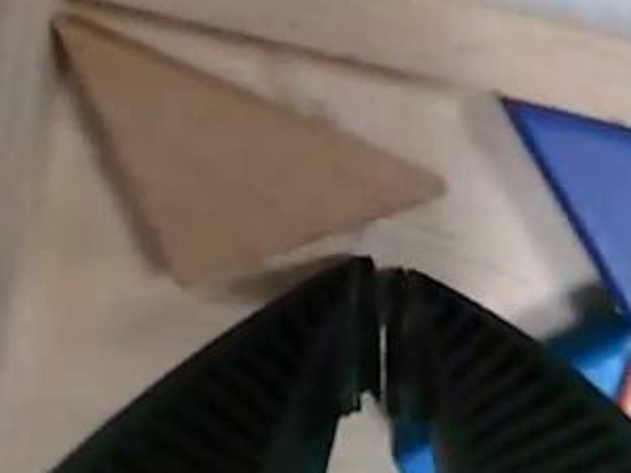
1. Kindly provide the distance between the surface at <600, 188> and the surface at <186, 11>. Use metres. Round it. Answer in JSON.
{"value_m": 0.05}
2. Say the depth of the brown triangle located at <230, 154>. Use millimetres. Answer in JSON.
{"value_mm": 112}
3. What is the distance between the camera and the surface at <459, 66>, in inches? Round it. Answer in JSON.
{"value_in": 4}
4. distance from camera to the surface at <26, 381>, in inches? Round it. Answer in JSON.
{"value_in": 5}
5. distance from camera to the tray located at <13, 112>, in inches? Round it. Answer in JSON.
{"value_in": 4}
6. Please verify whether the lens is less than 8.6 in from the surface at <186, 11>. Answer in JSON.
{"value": true}
